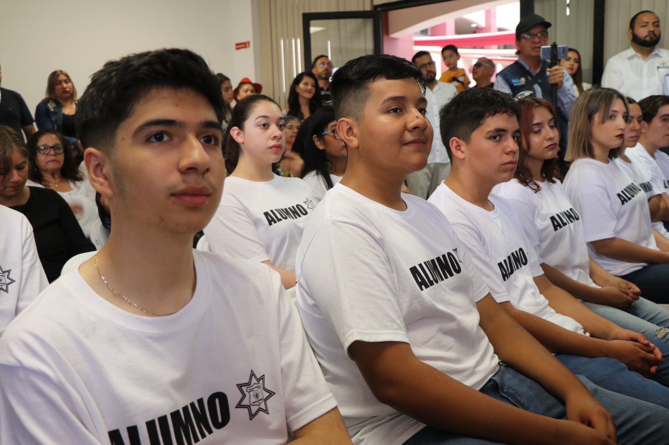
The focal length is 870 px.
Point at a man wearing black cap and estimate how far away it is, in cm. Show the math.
Pixel: (537, 72)
Opposite edges: (518, 22), (565, 147)
Size in the image = √((565 - 518)² + (147 - 22)²) = 134 px
Physical size ≈ 68.0 cm
Distance = focal length × physical size / size in the image = 870 × 68.0 / 134 = 441.5 cm
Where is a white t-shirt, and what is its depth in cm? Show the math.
Pixel: (387, 302)
Opposite edges: (355, 192), (420, 428)
Size in the image = √((420 - 355)² + (428 - 192)²) = 245 px
Physical size ≈ 53.2 cm
Distance = focal length × physical size / size in the image = 870 × 53.2 / 245 = 188.9 cm
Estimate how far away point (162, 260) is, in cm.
159.3
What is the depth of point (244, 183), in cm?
288.6
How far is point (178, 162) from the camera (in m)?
1.56
